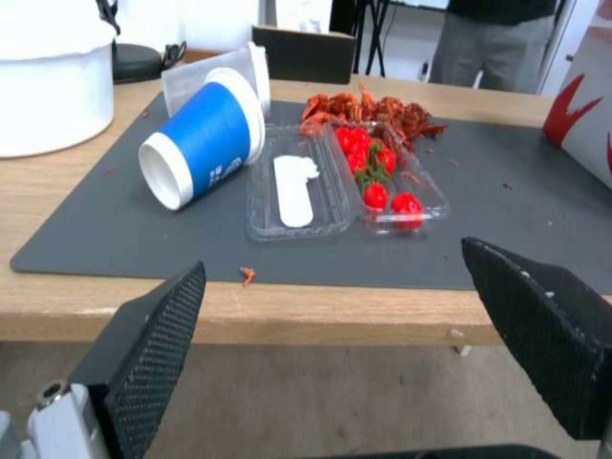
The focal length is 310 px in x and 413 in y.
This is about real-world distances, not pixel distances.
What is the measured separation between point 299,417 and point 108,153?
759 mm

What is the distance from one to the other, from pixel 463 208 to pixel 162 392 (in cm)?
38.0

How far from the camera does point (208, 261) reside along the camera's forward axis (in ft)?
0.900

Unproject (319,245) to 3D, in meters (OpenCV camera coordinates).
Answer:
(0.014, 0.008, 0.303)

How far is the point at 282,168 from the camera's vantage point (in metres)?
0.391

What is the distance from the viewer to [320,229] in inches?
12.11

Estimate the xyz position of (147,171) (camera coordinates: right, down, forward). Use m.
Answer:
(-0.159, -0.049, 0.313)

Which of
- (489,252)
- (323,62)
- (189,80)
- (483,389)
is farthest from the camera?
(483,389)

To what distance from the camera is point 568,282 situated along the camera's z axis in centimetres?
8.4

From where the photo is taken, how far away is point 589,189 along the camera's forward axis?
45.3 centimetres

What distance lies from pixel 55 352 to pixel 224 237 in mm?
1097

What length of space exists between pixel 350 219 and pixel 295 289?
0.082 m

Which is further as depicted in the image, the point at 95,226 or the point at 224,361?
the point at 224,361

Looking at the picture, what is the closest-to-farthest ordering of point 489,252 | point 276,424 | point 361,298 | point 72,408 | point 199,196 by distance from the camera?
1. point 72,408
2. point 489,252
3. point 361,298
4. point 199,196
5. point 276,424

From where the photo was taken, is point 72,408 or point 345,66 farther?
point 345,66

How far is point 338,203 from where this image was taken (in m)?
0.340

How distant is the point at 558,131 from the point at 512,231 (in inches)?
13.44

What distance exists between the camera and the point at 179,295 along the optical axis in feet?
0.325

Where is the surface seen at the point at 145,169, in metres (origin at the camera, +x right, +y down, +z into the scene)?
(-0.160, -0.050, 0.313)

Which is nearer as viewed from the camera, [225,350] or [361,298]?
[361,298]

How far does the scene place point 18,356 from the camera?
101.2 cm

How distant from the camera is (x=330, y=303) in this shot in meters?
0.256

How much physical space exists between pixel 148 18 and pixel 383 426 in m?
1.043
